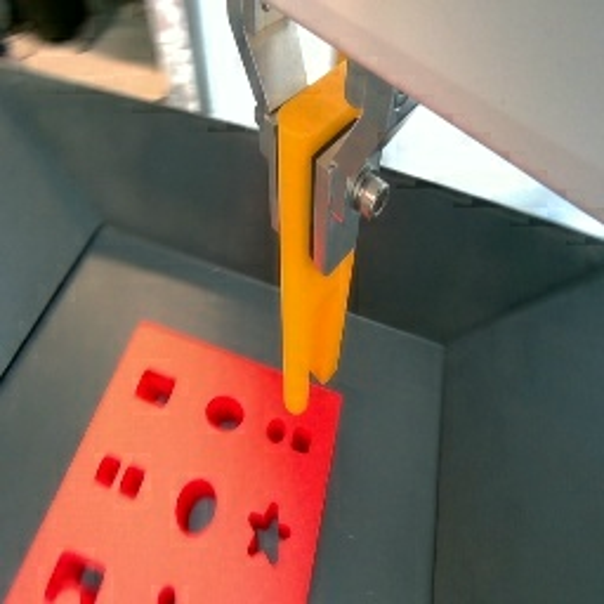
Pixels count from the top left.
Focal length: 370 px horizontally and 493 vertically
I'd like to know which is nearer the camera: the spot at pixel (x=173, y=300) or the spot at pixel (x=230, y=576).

The spot at pixel (x=230, y=576)

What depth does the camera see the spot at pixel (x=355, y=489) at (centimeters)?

38.2 centimeters

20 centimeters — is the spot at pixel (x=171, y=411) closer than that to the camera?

No

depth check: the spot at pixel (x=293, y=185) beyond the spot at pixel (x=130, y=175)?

No

